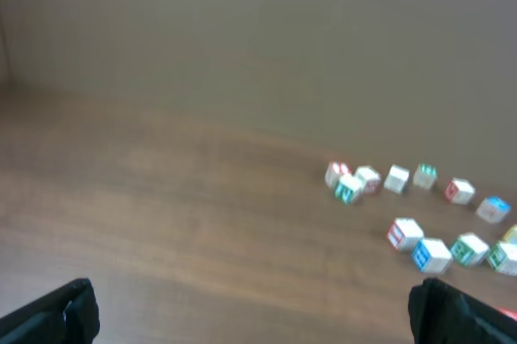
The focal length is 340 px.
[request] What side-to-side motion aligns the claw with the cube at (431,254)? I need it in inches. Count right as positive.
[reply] +8.3
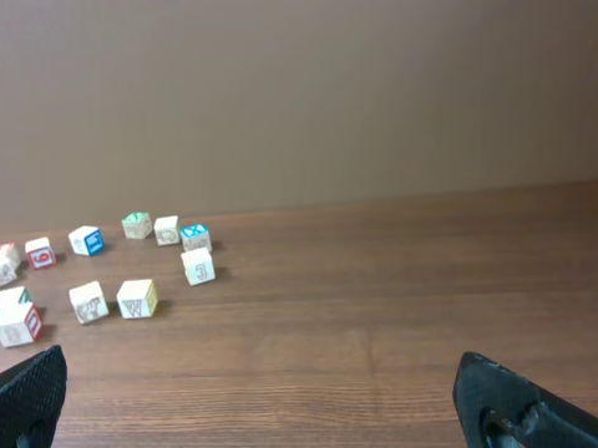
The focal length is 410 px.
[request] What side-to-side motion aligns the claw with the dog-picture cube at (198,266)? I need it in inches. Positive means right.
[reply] -2.9
